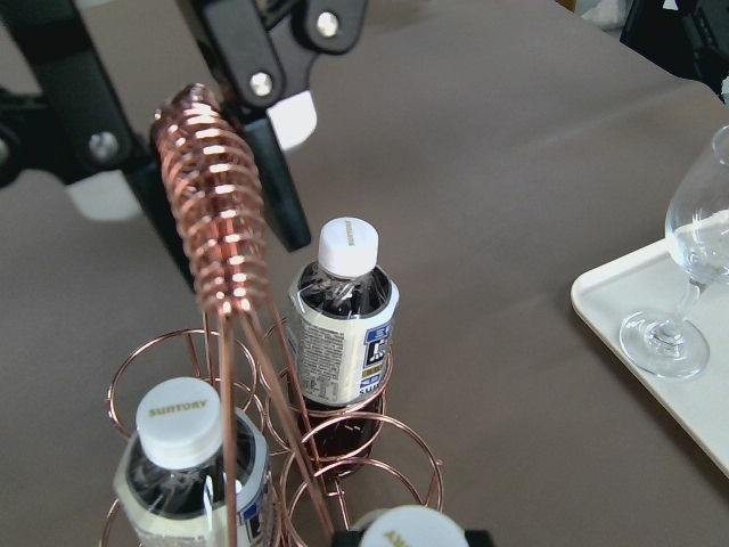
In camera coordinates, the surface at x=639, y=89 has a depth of 70.3 cm.
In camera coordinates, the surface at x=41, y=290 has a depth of 56.3 cm.
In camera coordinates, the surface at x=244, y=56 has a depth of 10.6 cm.
